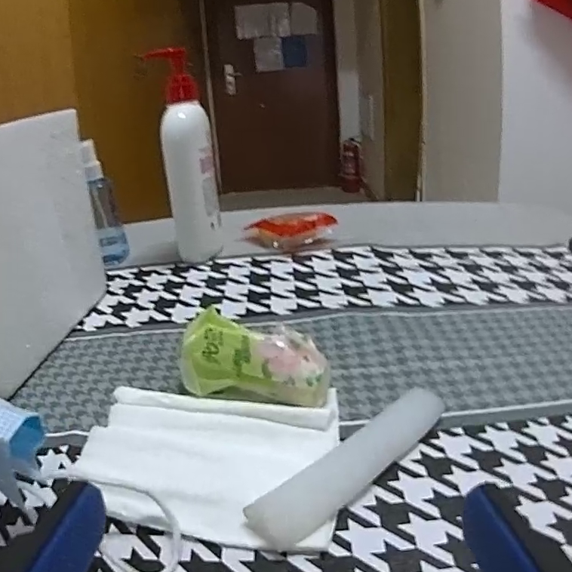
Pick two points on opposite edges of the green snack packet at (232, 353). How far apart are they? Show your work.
Physical size: about 7.4 cm
Edges: (181, 349), (327, 363)
Apparent size = sqrt((327 - 181)^2 + (363 - 349)^2) = 147 px
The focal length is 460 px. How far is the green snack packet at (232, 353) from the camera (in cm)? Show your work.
Depth = focal length * physical size / apparent size = 460 * 7.4 / 147 = 23.2 cm
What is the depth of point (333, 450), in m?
0.193
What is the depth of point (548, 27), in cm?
92.9
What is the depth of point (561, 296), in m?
0.322
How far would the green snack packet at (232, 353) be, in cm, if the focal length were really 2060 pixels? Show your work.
Depth = focal length * physical size / apparent size = 2060 * 7.4 / 147 = 103.7 cm
